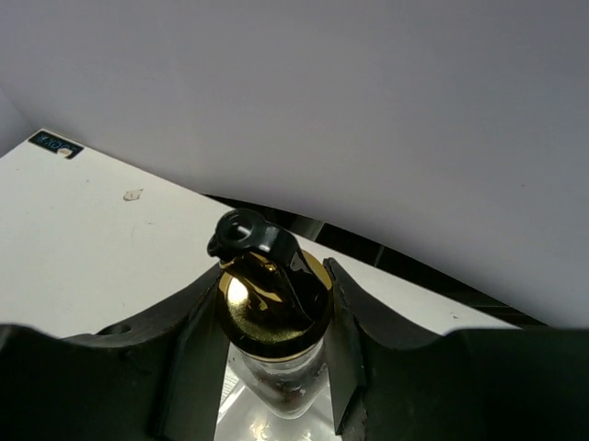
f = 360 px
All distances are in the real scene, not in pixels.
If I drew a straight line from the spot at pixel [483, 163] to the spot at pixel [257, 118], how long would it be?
about 26.1 cm

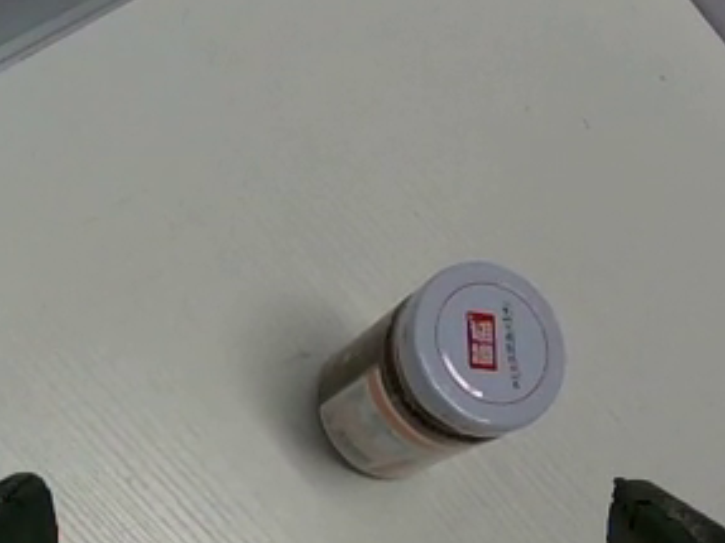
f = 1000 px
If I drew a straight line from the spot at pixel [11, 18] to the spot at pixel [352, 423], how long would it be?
about 23.0 cm

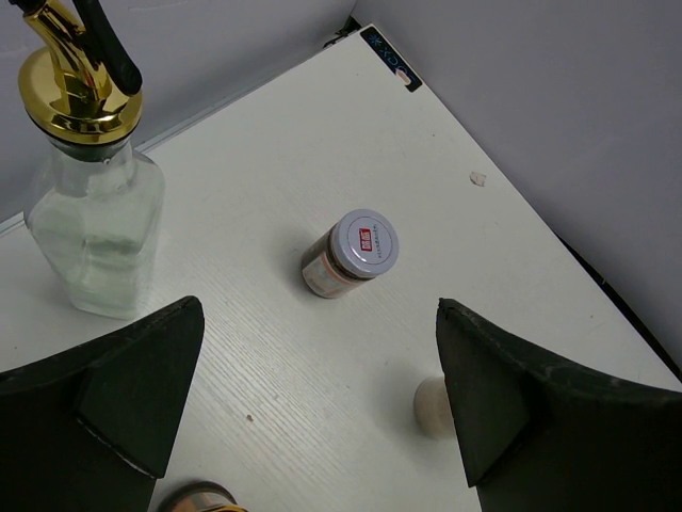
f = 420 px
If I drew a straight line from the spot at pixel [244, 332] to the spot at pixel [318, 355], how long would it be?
about 7.7 cm

